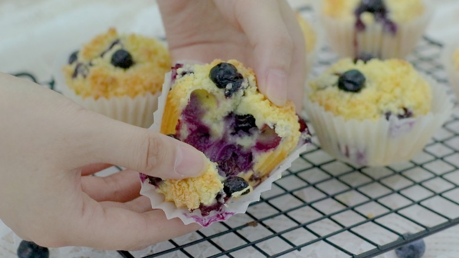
I'm curious how wide the muffin at <226, 136> is.
[A] 0.080 m
[B] 0.152 m
Answer:
A
Can you tell how far the fresh blueberry at <226, 77> is from the camera?
[A] 0.706 m
[B] 0.438 m
Answer:
B
Judging by the image, how wide do you think the fresh blueberry at <226, 77> is?
Answer:
0.013 m
what is distance between the muffin at <226, 136> and the fresh blueberry at <226, 77>
[A] 0.031 m
[B] 0.062 m
Answer:
A
